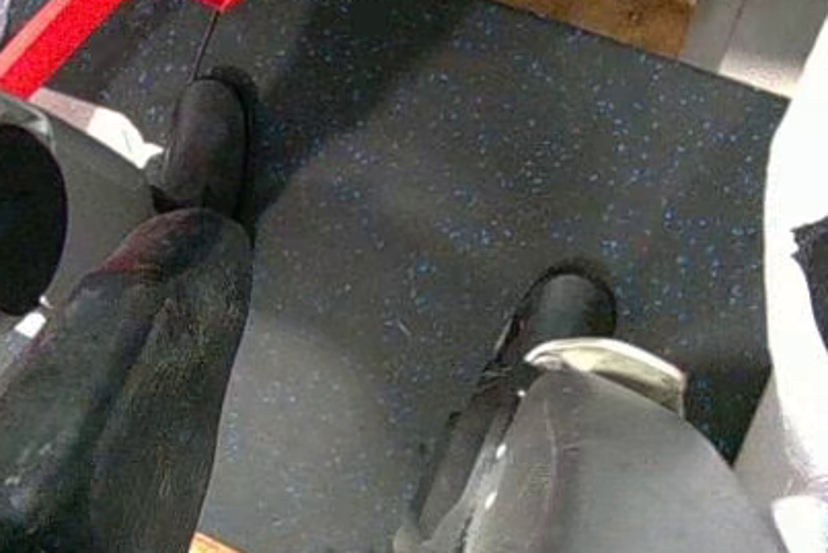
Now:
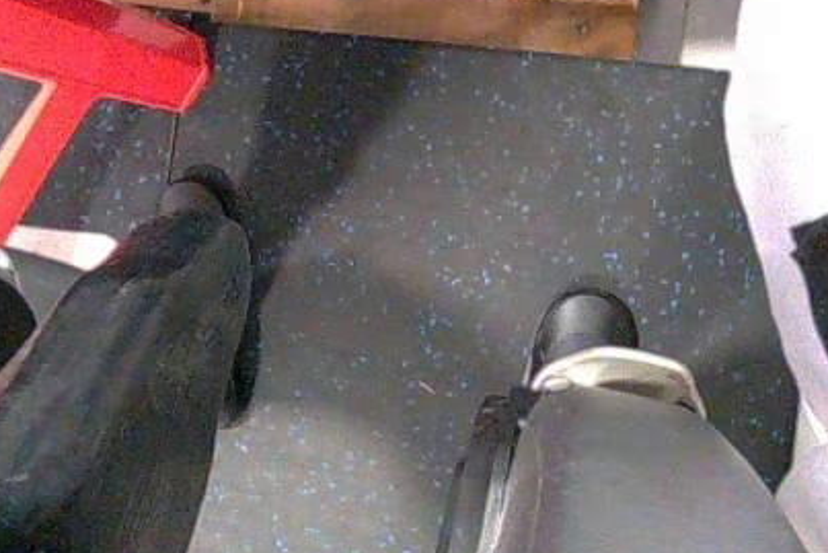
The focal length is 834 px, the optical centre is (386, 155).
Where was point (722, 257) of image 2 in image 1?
[715, 269]
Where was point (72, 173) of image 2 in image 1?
[103, 47]
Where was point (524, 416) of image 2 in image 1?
[525, 387]
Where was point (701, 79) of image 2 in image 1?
[740, 94]
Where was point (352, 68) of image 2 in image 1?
[400, 5]
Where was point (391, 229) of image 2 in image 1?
[403, 170]
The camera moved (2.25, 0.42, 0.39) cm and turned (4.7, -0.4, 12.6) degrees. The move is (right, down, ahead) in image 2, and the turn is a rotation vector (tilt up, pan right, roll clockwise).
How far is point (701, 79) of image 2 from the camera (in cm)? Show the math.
In image 1: (740, 94)
Lens distortion: small
With the camera's turn undone = (740, 94) rotated by (-4.7, 0.4, -12.6) degrees = (730, 86)
Parallax in x = 730 - 701 = 29 px
Pixels from centre = 730 - 386 = 344 px
Depth = (focal length * move right - pixels from centre * move ahead) / parallax = (834 * 2.25 - 344 * 0.39) / 29 = (1876.5 - 134.16) / 29 = 1742.34 / 29 = 60.1 cm
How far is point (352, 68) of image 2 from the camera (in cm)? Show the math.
In image 1: (400, 5)
Lens distortion: small
With the camera's turn undone = (400, 5) rotated by (-4.7, 0.4, -12.6) degrees = (380, 74)
Parallax in x = 380 - 352 = 28 px
Pixels from centre = 380 - 386 = -6 px
Depth = (focal length * move right - pixels from centre * move ahead) / parallax = (834 * 2.25 - (-6) * 0.39) / 28 = (1876.5 - (-2.34)) / 28 = 1878.84 / 28 = 67.1 cm
